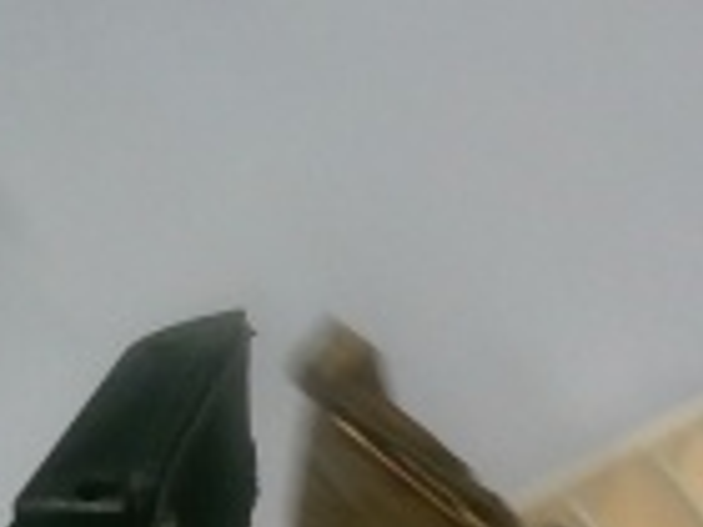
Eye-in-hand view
Please verify whether the lens is less than 0.19m from point (67, 318).
Answer: no
Judge whether point (223, 444) lies more than 0.2m away from the camera.
Answer: no
What's the straight distance from point (67, 318) over to point (509, 303)? (Unit: m) Digits only.
Answer: 0.146
What's the range from the camera to point (595, 248)? (Unit: m) Digits only.
Answer: 0.389
